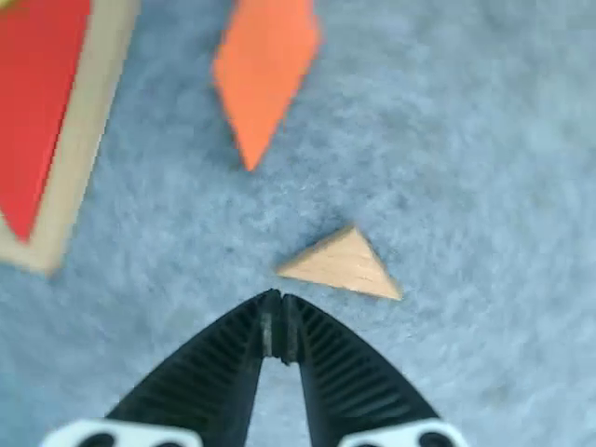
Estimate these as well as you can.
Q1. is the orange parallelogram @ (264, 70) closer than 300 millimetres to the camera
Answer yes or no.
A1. Yes.

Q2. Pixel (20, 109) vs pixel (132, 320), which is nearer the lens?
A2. Pixel (20, 109).

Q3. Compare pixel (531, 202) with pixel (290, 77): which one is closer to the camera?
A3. Pixel (290, 77).

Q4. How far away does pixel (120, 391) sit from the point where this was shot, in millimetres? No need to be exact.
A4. Around 178 millimetres.

